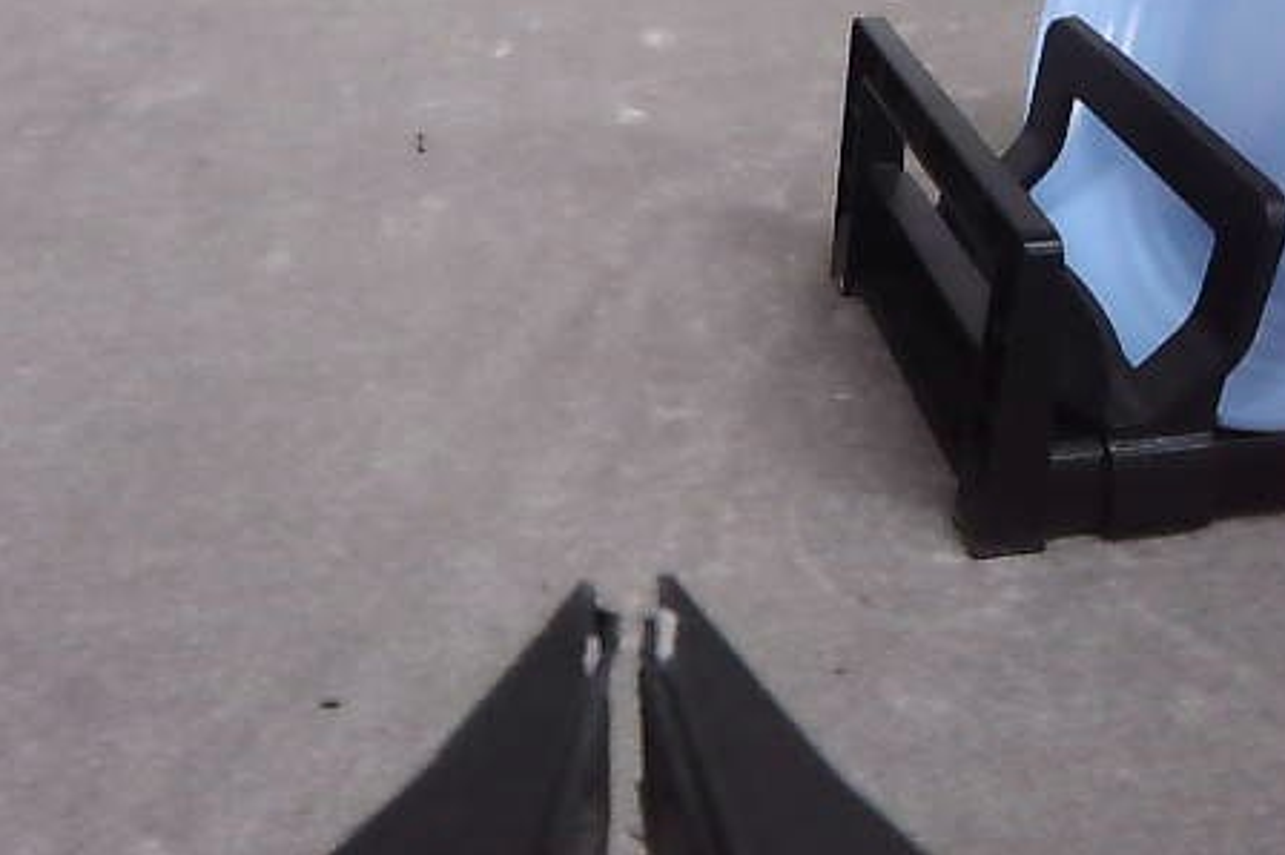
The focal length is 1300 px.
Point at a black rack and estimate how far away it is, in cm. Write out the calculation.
Pixel: (1068, 440)
Edge pixels: (1137, 66), (1193, 525)
Span in pixels = sqrt((1193 - 1137)**2 + (525 - 66)**2) = 462 px
Actual span ~ 10.6 cm
Depth = focal length * actual span / span in pixels = 1300 * 10.6 / 462 = 29.8 cm
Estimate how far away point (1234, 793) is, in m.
0.24
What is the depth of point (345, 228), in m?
0.42
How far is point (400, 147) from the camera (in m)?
0.47
